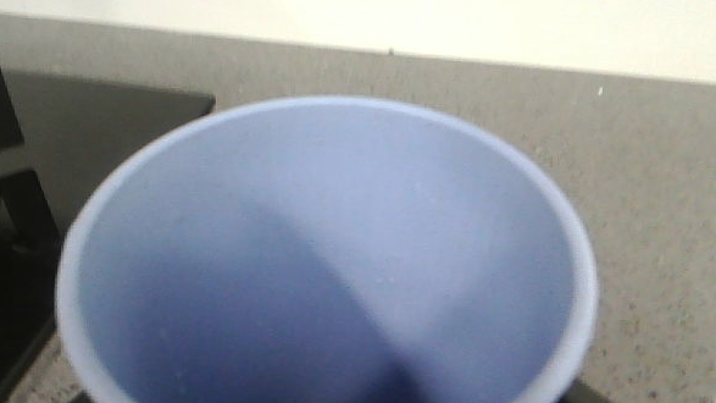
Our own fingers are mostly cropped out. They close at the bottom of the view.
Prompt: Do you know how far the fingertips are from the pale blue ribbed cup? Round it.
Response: 3 cm

